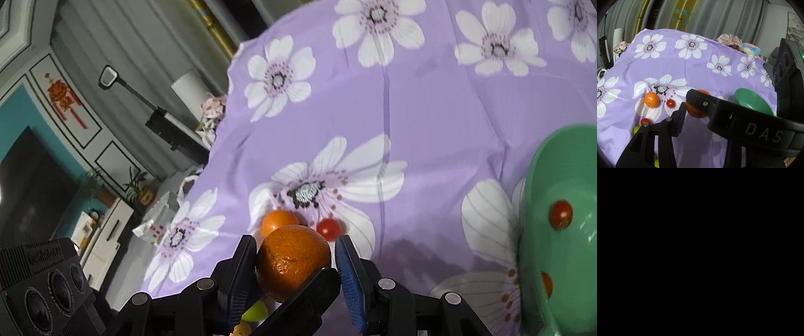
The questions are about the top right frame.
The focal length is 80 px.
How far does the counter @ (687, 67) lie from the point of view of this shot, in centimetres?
47.4
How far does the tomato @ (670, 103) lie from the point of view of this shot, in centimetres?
21.0
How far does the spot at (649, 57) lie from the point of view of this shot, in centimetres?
42.1
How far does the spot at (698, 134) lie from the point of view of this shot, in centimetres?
17.4
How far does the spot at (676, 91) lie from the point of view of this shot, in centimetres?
24.5
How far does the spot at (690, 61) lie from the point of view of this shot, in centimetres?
53.8
